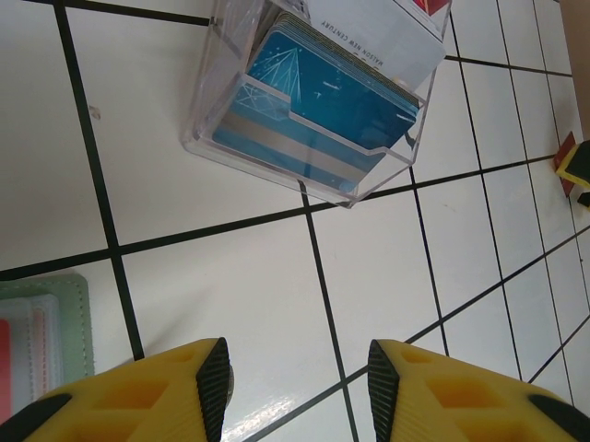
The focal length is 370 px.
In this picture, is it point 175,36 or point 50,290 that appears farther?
point 175,36

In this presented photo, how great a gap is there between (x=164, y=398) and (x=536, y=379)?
0.396 m

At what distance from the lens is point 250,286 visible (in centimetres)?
17.7

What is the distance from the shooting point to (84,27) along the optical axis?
145 mm

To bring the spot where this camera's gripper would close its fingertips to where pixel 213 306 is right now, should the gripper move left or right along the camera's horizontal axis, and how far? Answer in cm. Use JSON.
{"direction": "left", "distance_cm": 3.8}

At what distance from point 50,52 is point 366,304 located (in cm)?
19.7

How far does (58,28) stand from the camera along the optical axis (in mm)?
139

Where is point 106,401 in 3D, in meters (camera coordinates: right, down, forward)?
(-0.033, 0.032, 0.064)

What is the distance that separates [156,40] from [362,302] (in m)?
0.176

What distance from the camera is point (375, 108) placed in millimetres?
166

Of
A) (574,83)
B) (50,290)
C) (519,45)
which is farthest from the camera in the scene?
(574,83)

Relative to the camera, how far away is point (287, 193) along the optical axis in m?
0.195

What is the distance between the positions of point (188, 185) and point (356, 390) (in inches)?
5.88

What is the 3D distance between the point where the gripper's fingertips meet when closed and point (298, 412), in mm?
112

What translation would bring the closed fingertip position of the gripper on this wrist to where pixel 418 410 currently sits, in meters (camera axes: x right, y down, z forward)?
(0.019, -0.003, -0.034)

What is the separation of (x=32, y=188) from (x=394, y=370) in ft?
0.441

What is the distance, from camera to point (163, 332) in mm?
152

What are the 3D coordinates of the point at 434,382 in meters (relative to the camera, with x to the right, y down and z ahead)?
(0.027, 0.030, 0.068)

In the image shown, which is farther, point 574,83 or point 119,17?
point 574,83

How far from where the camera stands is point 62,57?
5.48 inches

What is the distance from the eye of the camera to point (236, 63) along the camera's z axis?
0.139 meters

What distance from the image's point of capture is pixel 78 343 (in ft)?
0.425

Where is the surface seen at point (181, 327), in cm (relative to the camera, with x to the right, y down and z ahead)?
(-4.8, 4.5, 15.6)

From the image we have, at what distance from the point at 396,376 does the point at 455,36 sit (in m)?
0.335

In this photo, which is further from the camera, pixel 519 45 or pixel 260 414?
pixel 519 45

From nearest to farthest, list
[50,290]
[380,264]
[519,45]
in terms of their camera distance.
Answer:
[50,290] → [380,264] → [519,45]

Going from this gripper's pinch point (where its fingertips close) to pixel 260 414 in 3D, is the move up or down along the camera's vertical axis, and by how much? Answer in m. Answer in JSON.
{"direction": "down", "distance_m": 0.058}
